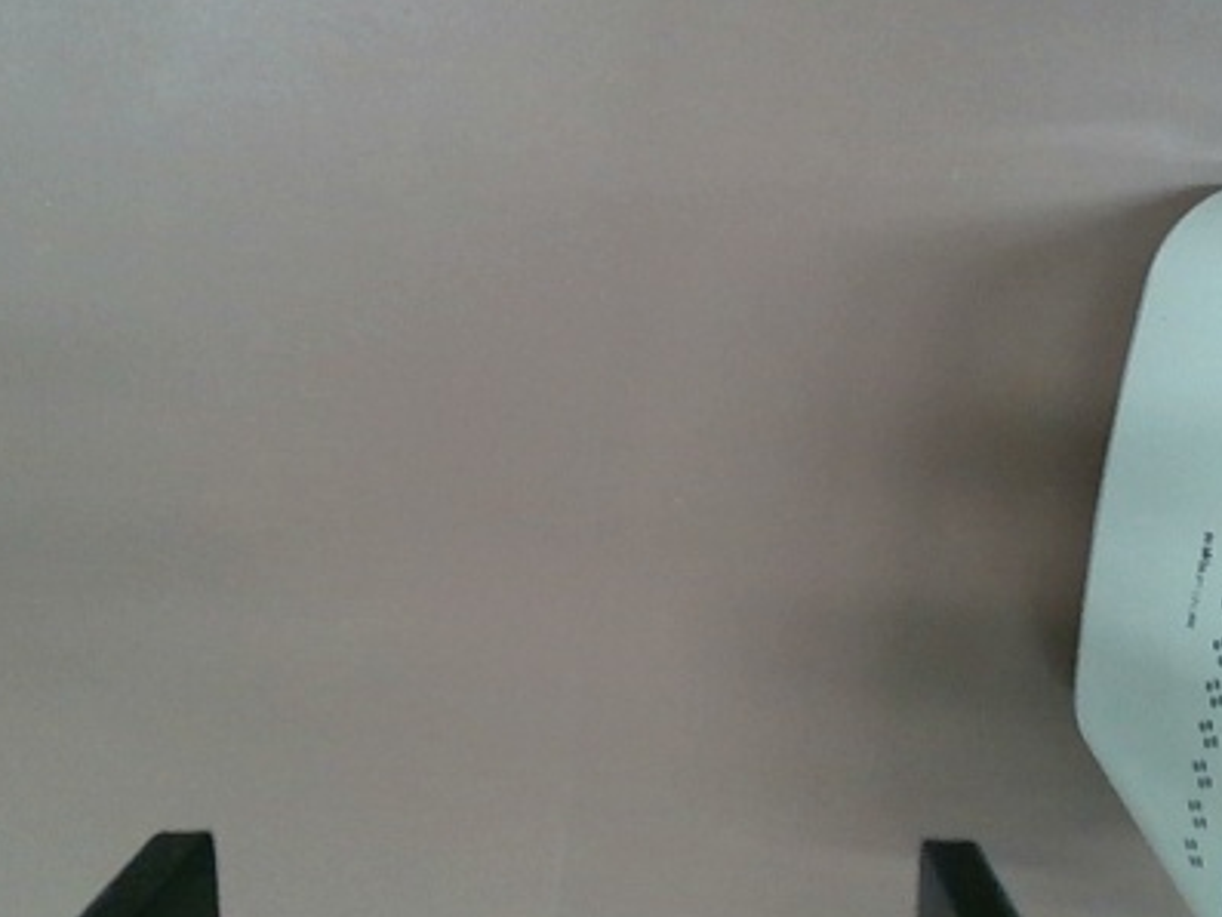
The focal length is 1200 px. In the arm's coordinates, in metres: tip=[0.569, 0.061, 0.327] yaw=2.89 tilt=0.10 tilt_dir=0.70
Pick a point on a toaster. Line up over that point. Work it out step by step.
Toaster: at (1205, 583)
Spot straight below the gripper: (670, 419)
Gap right in the picture ≈ 0.169 m
Gap up in the picture ≈ -0.029 m
Picture right, in the arm's axes = (cos(yaw), sin(yaw)) = (cos(2.89), sin(2.89)) = (-0.969, 0.249)
Picture up, in the arm's axes = (-sin(yaw), cos(yaw)) = (-0.249, -0.969)
Move = gap right * picture right + gap up * picture up = 0.169 * (-0.969, 0.249) + (-0.029) * (-0.249, -0.969) = (-0.157, 0.070) m
Target = tip + move = (0.569, 0.061) + (-0.157, 0.070) = (0.412, 0.131) m
Distance to move = sqrt((-0.157)^2 + 0.070^2) = 0.172 m
Lined up before the move (within 0.02 m)? 0.172 >= 0.02, so no
